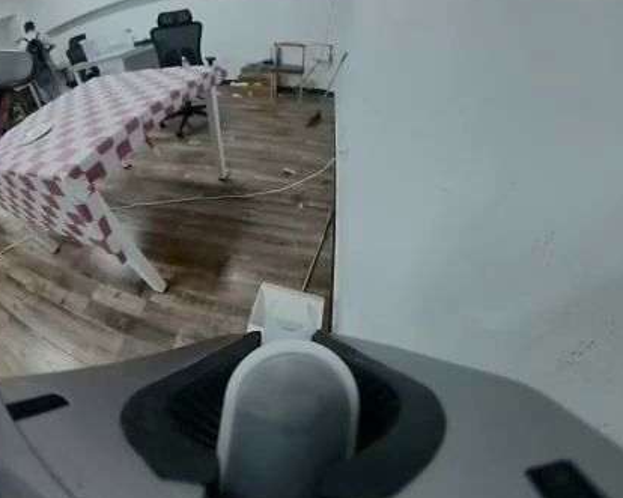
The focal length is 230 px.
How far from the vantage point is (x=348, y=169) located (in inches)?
43.92

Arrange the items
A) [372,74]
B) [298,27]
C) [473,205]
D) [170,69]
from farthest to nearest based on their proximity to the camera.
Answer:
[298,27]
[170,69]
[372,74]
[473,205]

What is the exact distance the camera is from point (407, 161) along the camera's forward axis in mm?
440

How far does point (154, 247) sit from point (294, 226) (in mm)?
822

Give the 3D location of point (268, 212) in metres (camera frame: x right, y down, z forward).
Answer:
(-0.263, -0.220, 1.361)

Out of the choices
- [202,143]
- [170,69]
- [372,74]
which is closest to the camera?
[372,74]

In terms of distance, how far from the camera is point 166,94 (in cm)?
64.9

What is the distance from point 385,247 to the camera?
0.516m

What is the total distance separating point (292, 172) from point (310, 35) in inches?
81.27

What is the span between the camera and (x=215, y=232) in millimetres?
1228

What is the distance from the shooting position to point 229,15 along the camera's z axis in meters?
1.845

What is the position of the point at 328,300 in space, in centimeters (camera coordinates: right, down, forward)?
(8.4, 24.7, 109.3)

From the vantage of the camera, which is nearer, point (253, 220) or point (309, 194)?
point (253, 220)

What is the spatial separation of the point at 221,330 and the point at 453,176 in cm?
99.8

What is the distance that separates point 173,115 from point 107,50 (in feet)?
5.572

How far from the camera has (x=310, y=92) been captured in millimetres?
2689

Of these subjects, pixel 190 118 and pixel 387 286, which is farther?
pixel 190 118

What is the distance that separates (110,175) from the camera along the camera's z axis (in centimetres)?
137.8

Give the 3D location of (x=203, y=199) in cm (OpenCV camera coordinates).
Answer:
(-70.3, -31.8, 135.6)

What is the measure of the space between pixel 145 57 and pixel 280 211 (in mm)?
3378

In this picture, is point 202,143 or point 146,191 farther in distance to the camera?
point 202,143

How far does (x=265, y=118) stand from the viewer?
83.16 inches

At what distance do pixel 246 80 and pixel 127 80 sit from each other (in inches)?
82.31
